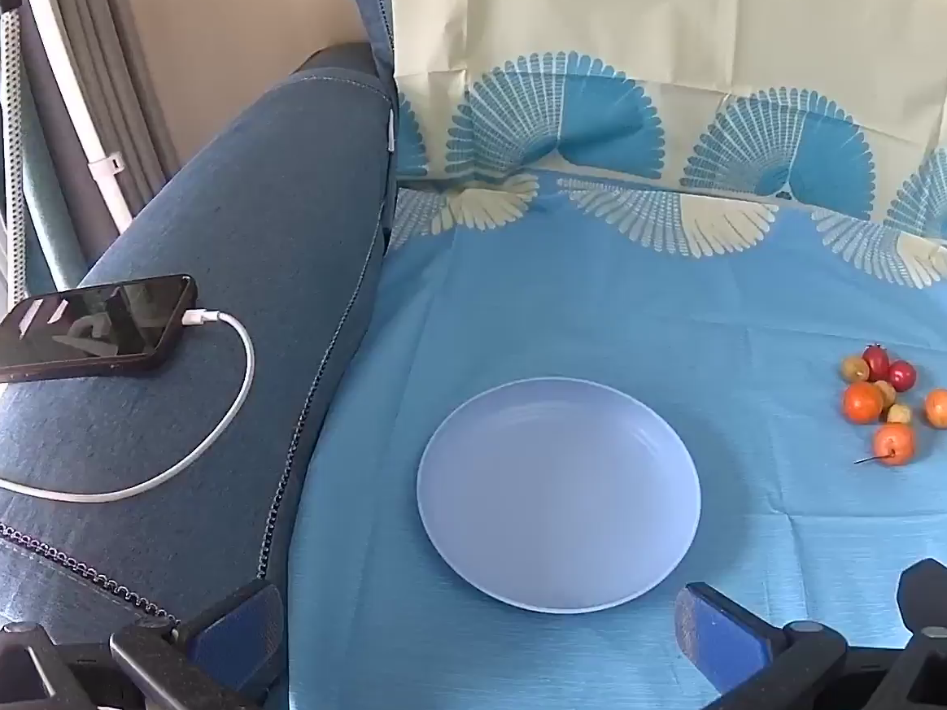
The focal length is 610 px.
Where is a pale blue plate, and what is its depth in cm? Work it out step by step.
Location: (559, 496)
Opposite edges: (416, 496), (700, 496)
Apparent size = 700 - 416 = 284 px
Real size ≈ 20.1 cm
Distance = focal length · real size / apparent size = 610 · 20.1 / 284 = 43.2 cm
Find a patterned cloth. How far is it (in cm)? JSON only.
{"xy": [663, 20], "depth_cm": 54.2}
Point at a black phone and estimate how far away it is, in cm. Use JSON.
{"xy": [93, 329], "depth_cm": 31.6}
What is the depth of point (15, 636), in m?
0.08
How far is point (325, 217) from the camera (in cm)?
49.3
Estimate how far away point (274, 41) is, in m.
0.76
